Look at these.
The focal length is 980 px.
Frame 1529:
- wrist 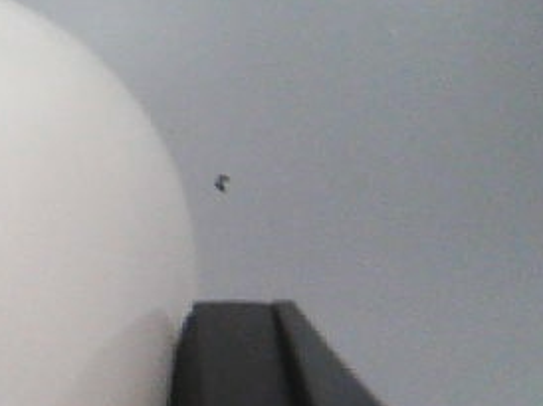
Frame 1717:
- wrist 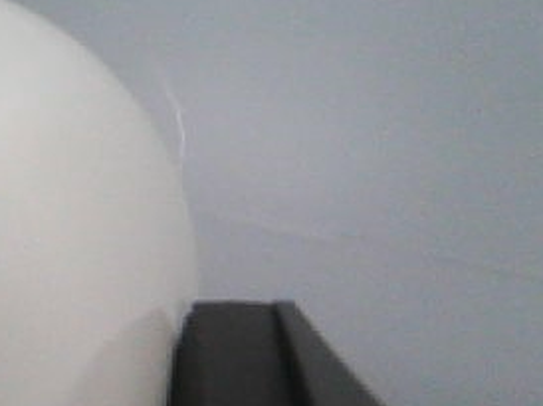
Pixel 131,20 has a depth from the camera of 111 cm.
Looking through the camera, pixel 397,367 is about 122 cm away.
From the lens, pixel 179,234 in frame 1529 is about 13 cm away.
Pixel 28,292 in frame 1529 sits 9 cm from the camera.
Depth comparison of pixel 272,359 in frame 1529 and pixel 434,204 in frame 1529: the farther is pixel 434,204 in frame 1529.
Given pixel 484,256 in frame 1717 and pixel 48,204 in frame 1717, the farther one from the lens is pixel 484,256 in frame 1717.
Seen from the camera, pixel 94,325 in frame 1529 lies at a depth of 10 cm.
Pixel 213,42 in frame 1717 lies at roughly 113 cm from the camera.
